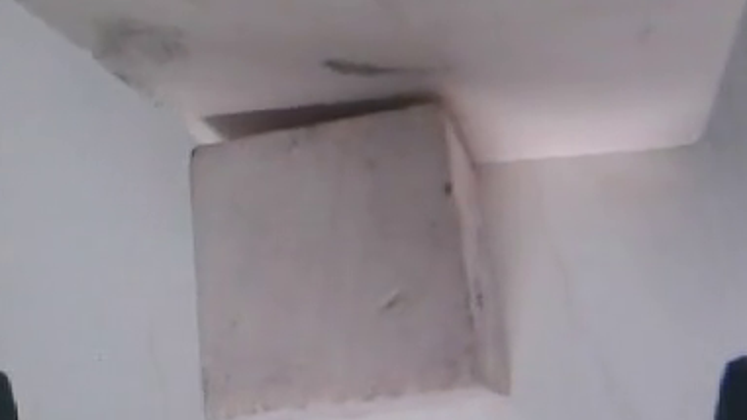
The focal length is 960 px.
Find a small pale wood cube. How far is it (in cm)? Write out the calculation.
Location: (344, 267)
Opposite edges: (330, 121), (357, 403)
Size in the image = √((357 − 330)² + (403 − 121)²) = 283 px
Real size ≈ 4.0 cm
Distance = focal length × real size / size in the image = 960 × 4.0 / 283 = 13.6 cm
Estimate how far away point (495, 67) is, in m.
0.130
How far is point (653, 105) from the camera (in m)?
0.146
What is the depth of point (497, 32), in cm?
11.9
